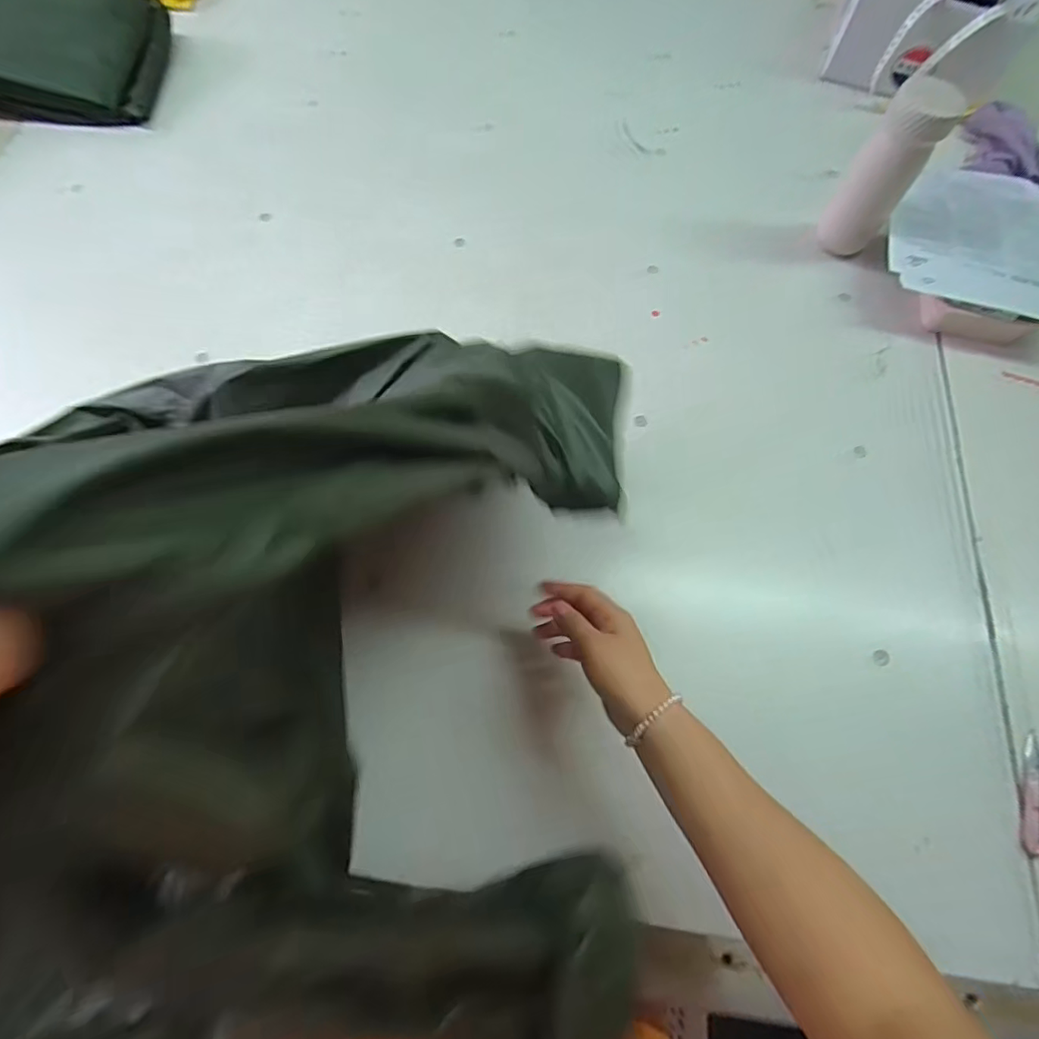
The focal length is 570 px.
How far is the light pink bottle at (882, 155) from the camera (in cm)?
64.2
